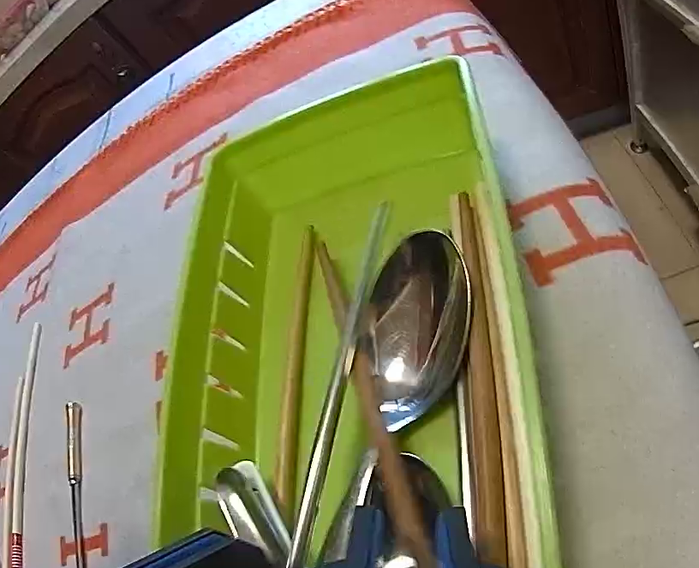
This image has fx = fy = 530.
> What's the distance to the brown wooden chopstick seen at (373, 409) from the camera position, in m? Just the number.
0.156
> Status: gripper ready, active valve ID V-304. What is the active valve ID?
V-304
> Camera distance of the thin metal chopstick seen at (326, 426), in m? Just the number.
0.173
> Kindly provide the distance between the point at (542, 475) and the point at (380, 92). Use m. Just the number.
0.163
> How much distance lies between the lime-green utensil tray seen at (203, 323) and the point at (127, 522), point to point, in m? Just the number.
0.105
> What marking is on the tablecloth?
It has orange-red H-shaped letters on a pale background.
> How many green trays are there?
One
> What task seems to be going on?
Sorting utensils
